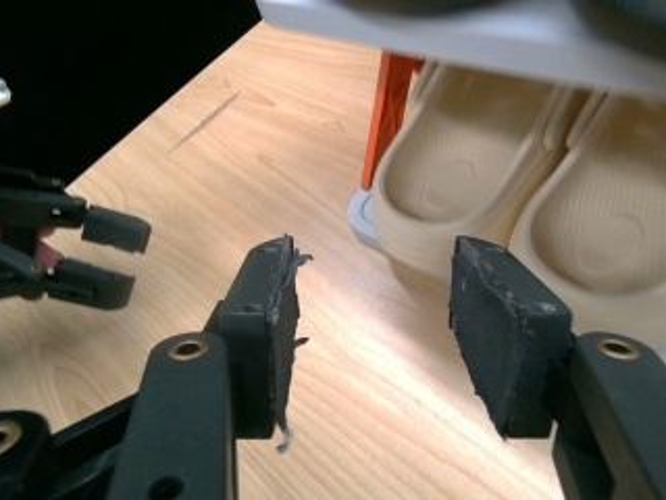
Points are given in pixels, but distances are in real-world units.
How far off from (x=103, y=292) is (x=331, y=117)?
23.4 cm

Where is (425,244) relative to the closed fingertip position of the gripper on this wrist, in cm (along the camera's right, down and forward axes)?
(3.9, -0.9, 12.6)

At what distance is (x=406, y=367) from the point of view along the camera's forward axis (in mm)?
256

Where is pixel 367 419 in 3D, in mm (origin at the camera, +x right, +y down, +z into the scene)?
(19, 93, 247)

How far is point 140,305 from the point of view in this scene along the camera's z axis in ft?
1.104

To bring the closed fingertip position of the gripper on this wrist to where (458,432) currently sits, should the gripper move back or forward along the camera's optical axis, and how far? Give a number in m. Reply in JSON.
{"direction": "forward", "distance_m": 0.119}

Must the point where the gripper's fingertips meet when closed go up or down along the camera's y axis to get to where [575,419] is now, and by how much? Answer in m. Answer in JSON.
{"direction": "down", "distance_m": 0.020}

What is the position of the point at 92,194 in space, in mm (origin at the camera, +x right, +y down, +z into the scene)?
(-225, -52, 425)

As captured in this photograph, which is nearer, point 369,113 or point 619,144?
point 619,144

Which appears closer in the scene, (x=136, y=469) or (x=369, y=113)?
(x=136, y=469)

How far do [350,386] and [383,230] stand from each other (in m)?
0.091

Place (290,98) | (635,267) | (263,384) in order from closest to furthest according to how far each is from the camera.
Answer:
(263,384)
(635,267)
(290,98)

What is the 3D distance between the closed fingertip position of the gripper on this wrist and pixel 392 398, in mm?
158

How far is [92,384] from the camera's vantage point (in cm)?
31.1

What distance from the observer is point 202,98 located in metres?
0.461

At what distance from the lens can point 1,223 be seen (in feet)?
0.873

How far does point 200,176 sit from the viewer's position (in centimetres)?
39.7

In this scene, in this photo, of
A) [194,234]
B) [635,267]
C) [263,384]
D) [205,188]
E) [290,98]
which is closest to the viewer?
[263,384]

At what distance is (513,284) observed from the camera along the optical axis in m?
0.080

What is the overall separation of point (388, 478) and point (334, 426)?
0.039 metres

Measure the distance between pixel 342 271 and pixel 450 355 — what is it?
8.9 centimetres

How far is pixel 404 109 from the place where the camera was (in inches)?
12.22

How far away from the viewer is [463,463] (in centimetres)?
22.3

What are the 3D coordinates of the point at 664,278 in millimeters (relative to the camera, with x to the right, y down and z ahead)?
(143, 12, 192)

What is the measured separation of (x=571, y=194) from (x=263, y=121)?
0.276 m

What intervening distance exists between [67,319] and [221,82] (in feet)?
0.889
